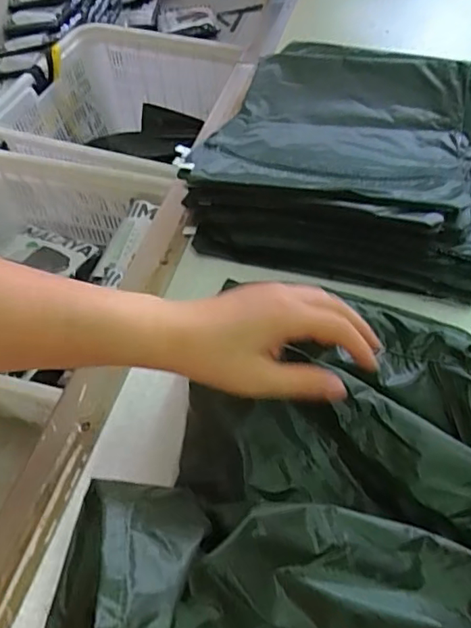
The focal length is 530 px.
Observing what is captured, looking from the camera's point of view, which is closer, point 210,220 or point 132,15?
point 210,220

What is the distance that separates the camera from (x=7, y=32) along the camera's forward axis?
1.89 metres

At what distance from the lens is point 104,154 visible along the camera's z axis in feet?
4.22

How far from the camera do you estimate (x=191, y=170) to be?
0.54 m

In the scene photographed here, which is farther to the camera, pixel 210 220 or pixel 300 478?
pixel 210 220

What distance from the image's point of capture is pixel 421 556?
1.084ft

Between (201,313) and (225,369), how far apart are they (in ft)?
0.12

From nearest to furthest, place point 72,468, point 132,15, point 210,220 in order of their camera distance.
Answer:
1. point 72,468
2. point 210,220
3. point 132,15

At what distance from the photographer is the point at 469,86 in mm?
635

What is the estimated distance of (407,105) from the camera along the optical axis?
2.107 ft

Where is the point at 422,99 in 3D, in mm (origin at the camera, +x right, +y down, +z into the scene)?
(230, -265, 642)

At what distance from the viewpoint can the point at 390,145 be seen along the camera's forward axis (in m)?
0.61

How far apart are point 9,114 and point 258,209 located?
1337 millimetres

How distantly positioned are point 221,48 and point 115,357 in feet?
5.03

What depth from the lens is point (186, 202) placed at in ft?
1.85

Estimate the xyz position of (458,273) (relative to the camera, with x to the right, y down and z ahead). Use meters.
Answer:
(0.208, -0.038, 0.491)

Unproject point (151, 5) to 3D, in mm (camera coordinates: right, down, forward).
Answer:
(-365, -1335, 2282)

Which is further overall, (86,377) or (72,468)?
(86,377)

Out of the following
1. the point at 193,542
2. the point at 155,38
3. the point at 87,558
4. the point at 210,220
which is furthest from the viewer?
the point at 155,38

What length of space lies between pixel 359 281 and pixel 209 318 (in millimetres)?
244

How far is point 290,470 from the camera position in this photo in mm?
392

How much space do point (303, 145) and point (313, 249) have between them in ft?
0.54

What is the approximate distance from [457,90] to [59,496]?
2.029ft
